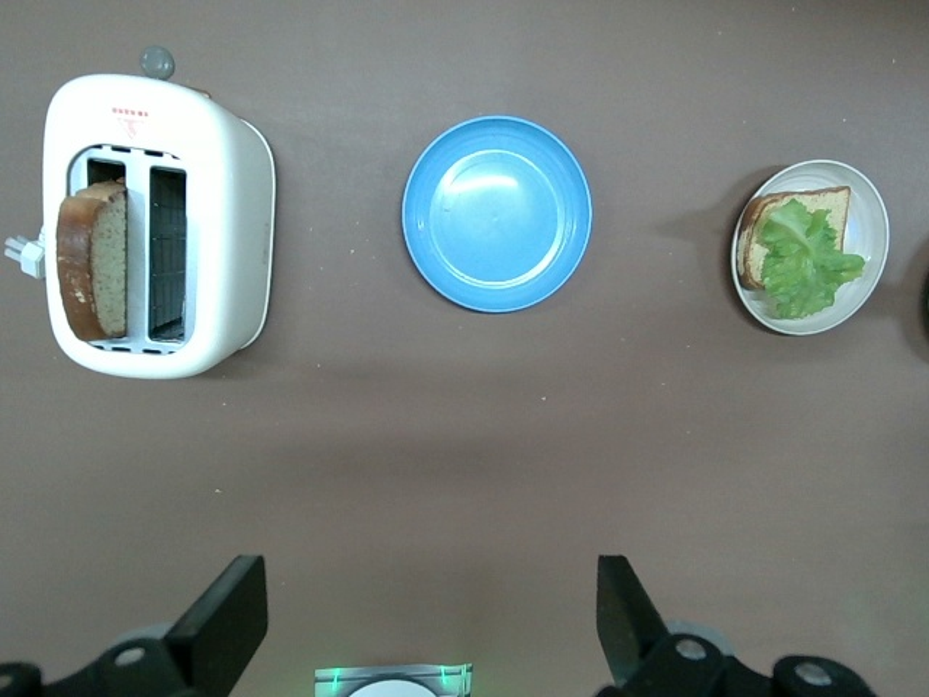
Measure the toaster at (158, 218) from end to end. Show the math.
True span ≈ 21.7 cm
Opposite edges: (158, 80), (158, 378)
Span in the image = 378 − 80 = 298 px
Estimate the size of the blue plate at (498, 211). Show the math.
True span ≈ 19.8 cm
Opposite edges: (497, 116), (497, 311)
Span in the image = 311 − 116 = 195 px
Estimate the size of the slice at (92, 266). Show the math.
True span ≈ 10.5 cm
Opposite edges: (92, 185), (92, 340)
Span in the image = 340 − 185 = 155 px
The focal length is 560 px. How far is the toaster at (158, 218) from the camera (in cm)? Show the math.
Distance = focal length × true span ÷ span in the image = 560 × 21.7 ÷ 298 = 40.8 cm
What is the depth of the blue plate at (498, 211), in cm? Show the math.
Distance = focal length × true span ÷ span in the image = 560 × 19.8 ÷ 195 = 56.9 cm
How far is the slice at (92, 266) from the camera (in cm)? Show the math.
Distance = focal length × true span ÷ span in the image = 560 × 10.5 ÷ 155 = 37.9 cm
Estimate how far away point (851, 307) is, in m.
0.670
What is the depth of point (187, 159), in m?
0.406
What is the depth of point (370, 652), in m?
0.694
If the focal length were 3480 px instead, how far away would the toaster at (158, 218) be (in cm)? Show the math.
Distance = focal length × true span ÷ span in the image = 3480 × 21.7 ÷ 298 = 253.4 cm
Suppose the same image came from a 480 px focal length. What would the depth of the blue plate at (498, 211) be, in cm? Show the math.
Distance = focal length × true span ÷ span in the image = 480 × 19.8 ÷ 195 = 48.7 cm
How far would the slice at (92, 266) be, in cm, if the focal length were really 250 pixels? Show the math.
Distance = focal length × true span ÷ span in the image = 250 × 10.5 ÷ 155 = 16.9 cm
